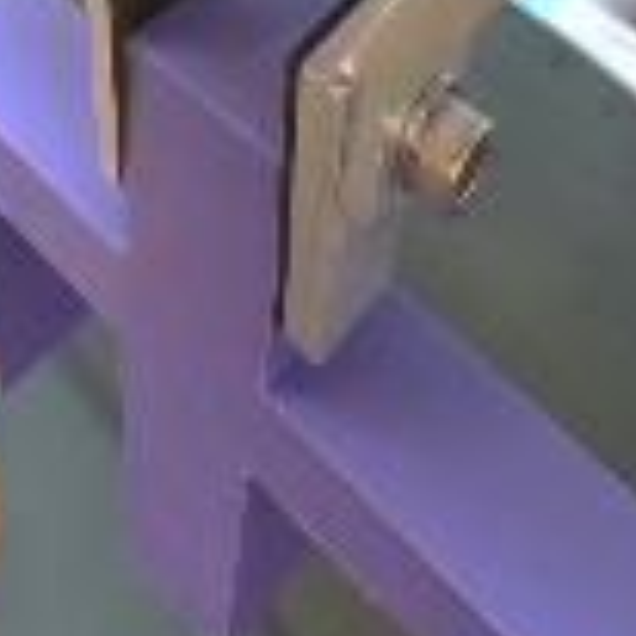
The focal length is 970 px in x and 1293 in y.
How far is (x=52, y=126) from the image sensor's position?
0.172 metres

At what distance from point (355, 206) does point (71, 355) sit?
0.382 meters

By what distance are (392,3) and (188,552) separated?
0.102 meters

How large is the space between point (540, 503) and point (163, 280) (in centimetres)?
6.3

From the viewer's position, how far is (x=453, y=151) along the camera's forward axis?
0.370 feet

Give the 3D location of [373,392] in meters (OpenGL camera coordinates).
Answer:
(0.008, -0.009, -0.152)

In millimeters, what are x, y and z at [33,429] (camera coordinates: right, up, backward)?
(-138, -40, -452)

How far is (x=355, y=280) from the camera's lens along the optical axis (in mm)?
133

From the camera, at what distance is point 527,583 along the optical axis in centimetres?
13.9

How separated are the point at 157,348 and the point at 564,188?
0.236 m

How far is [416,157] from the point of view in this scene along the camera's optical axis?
0.114m

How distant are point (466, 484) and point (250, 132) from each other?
0.051m

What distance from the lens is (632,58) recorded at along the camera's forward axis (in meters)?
0.462

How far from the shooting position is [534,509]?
0.478 ft

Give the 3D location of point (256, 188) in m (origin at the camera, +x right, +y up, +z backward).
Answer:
(-0.009, 0.013, -0.131)

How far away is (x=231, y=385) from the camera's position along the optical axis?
0.503 feet

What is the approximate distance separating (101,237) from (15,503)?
11.73 inches

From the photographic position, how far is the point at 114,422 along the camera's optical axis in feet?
1.513
